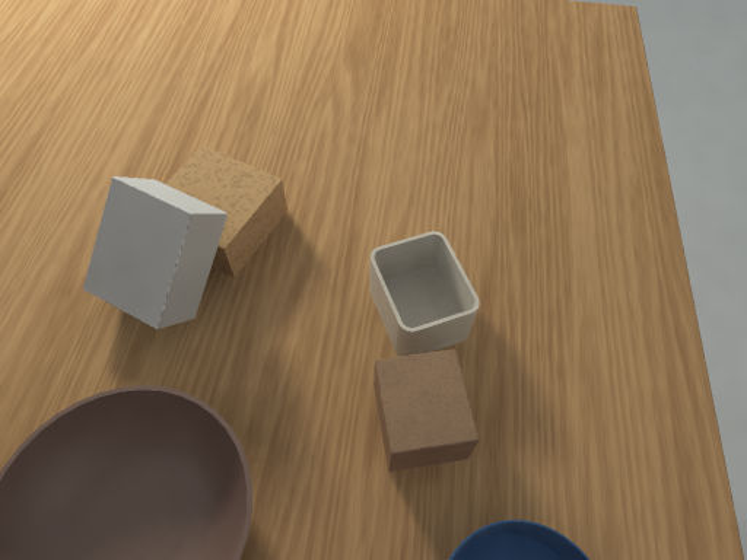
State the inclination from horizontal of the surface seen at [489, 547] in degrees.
approximately 0°

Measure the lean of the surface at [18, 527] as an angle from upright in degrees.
approximately 36°

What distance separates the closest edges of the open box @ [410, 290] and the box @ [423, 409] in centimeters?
approximately 1.6 cm

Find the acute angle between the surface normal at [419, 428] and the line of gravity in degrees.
approximately 0°

